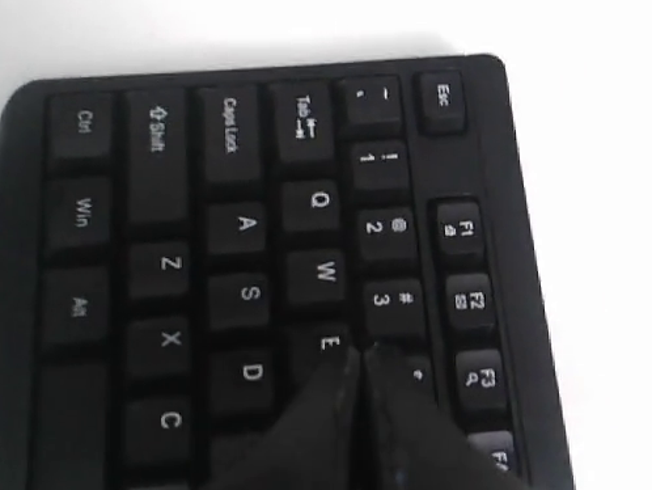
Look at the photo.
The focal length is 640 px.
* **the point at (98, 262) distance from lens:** 0.160 m
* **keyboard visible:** true
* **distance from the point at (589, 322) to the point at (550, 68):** 0.077 m
